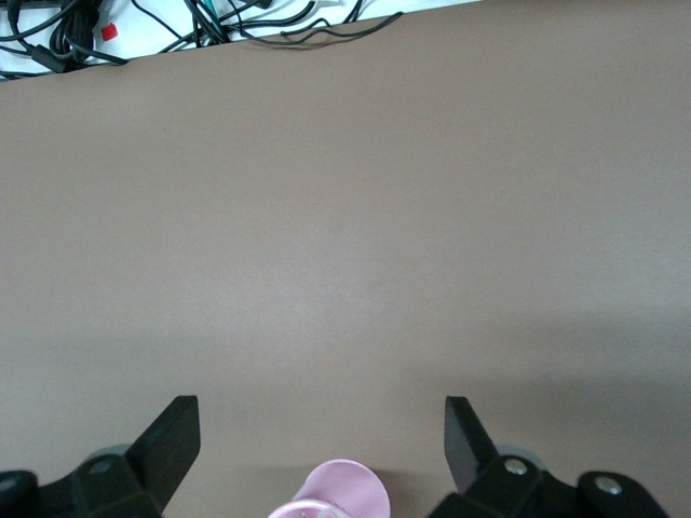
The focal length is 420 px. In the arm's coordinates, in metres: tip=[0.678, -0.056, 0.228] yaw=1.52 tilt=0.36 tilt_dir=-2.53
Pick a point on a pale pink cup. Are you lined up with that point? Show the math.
Pale pink cup: at (341, 488)
Going straight down, the gripper lands at: (395, 377)
Gap right in the image ~ -0.037 m
Gap up in the image ~ -0.080 m
Image right, in the arm's axes = (cos(yaw), sin(yaw)) = (cos(1.52), sin(1.52)) = (0.051, 0.999)
Image up, in the arm's axes = (-sin(yaw), cos(yaw)) = (-0.999, 0.051)
Move = gap right * image right + gap up * image up = -0.037 * (0.051, 0.999) + (-0.080) * (-0.999, 0.051) = (0.078, -0.041) m
New position = tip + move = (0.678, -0.056) + (0.078, -0.041) = (0.756, -0.097) m
Length of the move = sqrt(0.078**2 + (-0.041)**2) = 0.088 m
Lined up (within 0.02 m)? 0.088 >= 0.02, so no
